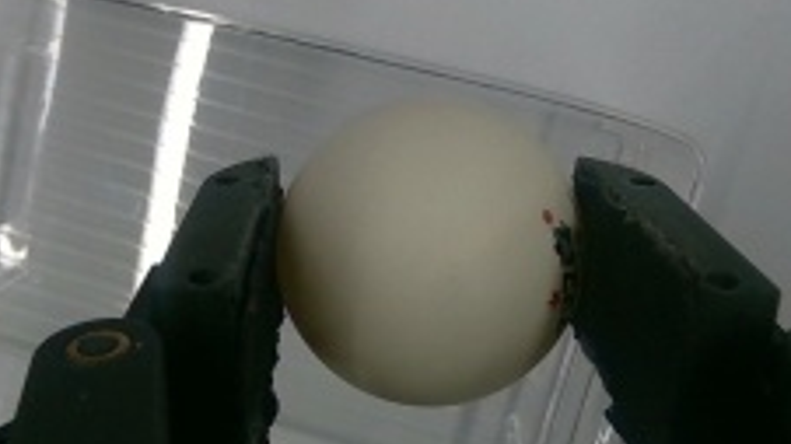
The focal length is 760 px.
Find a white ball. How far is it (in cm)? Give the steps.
Position in the image: (428, 215)
Opposite edges: (427, 103), (427, 403)
Apparent span = 403 - 103 = 300 px
Physical span ≈ 3.4 cm
Distance from the camera = focal length · physical span / apparent span = 760 · 3.4 / 300 = 8.6 cm
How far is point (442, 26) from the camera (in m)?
0.275
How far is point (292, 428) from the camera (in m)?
0.309
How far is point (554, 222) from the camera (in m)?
0.082
